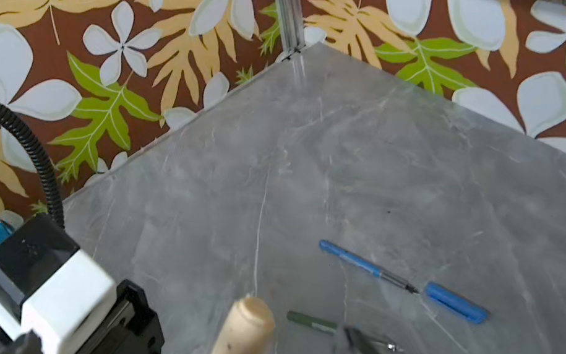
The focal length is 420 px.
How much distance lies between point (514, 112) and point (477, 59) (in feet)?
0.283

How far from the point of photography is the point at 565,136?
654 millimetres

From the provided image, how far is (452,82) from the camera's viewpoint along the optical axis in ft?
2.409

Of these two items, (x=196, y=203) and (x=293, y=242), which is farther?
(x=196, y=203)

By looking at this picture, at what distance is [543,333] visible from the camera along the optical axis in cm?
51.9

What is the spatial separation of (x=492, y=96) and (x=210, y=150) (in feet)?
1.443

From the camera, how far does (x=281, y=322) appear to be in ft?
1.784

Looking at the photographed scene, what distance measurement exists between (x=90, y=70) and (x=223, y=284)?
41.2 cm

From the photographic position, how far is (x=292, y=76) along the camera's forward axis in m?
0.858

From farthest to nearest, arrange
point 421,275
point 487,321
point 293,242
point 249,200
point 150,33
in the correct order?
point 150,33 > point 249,200 > point 293,242 > point 421,275 > point 487,321

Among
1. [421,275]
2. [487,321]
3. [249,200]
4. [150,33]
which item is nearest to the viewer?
[487,321]

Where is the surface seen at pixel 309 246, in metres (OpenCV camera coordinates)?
(0.027, 0.084, 0.607)

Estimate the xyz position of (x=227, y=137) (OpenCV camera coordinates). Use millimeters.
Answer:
(-108, -69, 768)

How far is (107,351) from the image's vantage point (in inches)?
8.26

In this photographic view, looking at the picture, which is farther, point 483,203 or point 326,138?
point 326,138

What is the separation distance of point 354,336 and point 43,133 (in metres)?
0.732

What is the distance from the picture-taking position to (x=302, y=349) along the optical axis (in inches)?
20.60

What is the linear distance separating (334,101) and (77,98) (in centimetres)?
46.9

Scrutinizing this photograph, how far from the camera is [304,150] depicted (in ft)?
2.365

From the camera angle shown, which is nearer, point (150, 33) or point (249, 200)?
point (249, 200)

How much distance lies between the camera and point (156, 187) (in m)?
0.711

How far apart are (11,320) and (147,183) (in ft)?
1.881

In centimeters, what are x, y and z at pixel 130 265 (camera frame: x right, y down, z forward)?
(-23.4, 12.5, 61.5)
